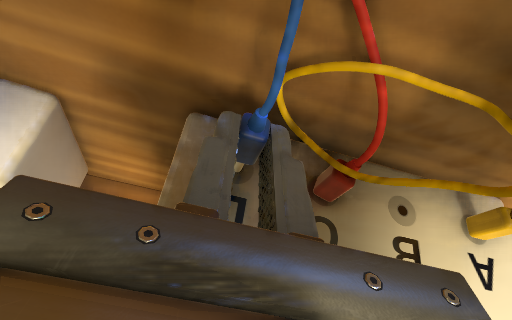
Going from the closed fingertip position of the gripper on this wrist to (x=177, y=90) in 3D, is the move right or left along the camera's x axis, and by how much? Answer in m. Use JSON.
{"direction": "left", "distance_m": 0.047}

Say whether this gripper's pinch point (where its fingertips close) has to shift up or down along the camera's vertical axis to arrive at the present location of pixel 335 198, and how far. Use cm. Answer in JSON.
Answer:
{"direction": "down", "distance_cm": 3.8}

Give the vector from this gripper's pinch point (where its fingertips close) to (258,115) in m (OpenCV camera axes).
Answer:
(0.004, -0.007, -0.023)

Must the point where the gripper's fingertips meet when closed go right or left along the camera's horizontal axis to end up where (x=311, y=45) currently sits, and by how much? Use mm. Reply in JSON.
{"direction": "right", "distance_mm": 30}

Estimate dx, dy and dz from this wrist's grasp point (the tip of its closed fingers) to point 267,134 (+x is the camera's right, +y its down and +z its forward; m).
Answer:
(0.008, 0.001, -0.013)

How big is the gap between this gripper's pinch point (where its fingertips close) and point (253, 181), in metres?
0.04

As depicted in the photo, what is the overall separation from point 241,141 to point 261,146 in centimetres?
1.0

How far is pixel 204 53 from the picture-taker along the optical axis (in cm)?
15.3

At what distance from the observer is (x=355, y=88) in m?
0.16

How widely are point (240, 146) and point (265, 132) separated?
15 millimetres

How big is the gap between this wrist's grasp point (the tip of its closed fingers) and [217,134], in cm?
3.2

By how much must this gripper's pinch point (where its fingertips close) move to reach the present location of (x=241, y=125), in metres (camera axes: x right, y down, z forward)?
(-0.004, -0.003, -0.014)

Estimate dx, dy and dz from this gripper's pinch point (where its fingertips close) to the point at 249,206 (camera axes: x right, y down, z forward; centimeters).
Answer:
(-0.1, 4.1, 2.0)

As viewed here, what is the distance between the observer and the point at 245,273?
0.06 metres

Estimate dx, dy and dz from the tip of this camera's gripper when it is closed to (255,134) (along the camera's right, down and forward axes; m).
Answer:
(0.003, 0.001, -0.015)

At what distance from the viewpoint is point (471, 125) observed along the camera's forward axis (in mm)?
169

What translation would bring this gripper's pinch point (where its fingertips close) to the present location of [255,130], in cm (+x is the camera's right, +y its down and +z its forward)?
(0.3, -0.1, -1.6)

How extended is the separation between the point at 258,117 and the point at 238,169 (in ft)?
0.18

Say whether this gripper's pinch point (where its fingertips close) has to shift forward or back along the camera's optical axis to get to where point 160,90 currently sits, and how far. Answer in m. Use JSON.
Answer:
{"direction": "forward", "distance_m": 0.032}

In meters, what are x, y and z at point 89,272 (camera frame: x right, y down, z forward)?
(-0.028, 0.019, 0.048)
